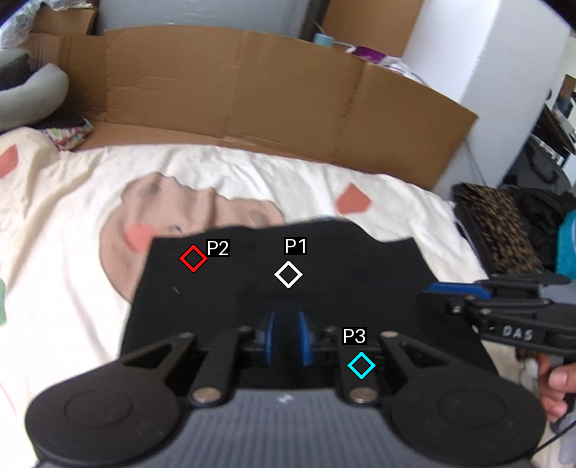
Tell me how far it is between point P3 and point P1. About 14.0 cm.
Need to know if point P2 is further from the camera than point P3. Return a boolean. True
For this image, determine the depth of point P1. About 21.1 cm.
